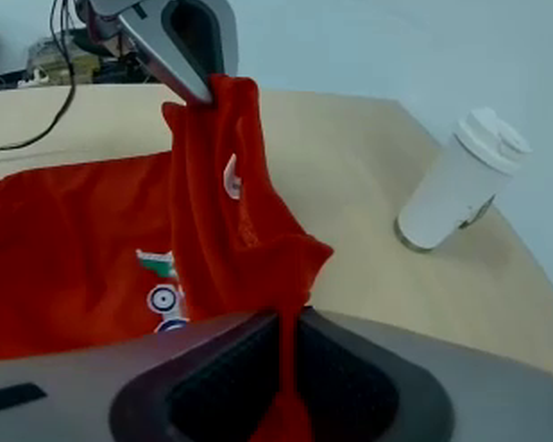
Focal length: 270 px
Work out how far the surface at 95,226 is from the surface at 462,122. Answer in mm. Digits only. 424
Between the surface at 512,260 and the surface at 324,335, which is nearer the lens? surface at 324,335
The surface at 43,170 and the surface at 99,138: distance? Answer in mm. Digits only. 98
Next, the distance between the surface at 321,59 and the surface at 512,260. Answer in mm. Digits only. 854
I'm trying to tell which is farther from the camera, the surface at 99,138 or the surface at 321,59. surface at 321,59
